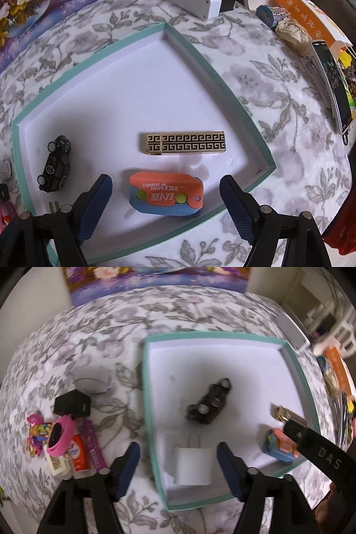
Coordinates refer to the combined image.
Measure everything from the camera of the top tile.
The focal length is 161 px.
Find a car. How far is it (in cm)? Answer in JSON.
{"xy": [55, 163], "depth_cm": 14.8}
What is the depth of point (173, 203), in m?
0.136
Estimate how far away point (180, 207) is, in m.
0.136
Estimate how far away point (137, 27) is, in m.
0.231
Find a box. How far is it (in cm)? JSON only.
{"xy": [214, 75], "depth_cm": 16.4}
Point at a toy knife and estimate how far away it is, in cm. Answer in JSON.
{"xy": [165, 194], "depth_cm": 13.8}
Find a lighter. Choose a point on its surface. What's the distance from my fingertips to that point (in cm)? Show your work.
Where the fingertips would meet: at (165, 176), depth ≈ 12.9 cm
Lighter: at (184, 142), depth ≈ 15.5 cm
Ahead = object depth − fingertip depth = 15.5 − 12.9 = 2.6 cm
Right of the fingertips ≈ 1.9 cm
Down from the fingertips ≈ -2.7 cm
Distance = √(ahead² + right² + down²) = √(2.6² + 1.9² + (-2.7)²) = 4.2 cm
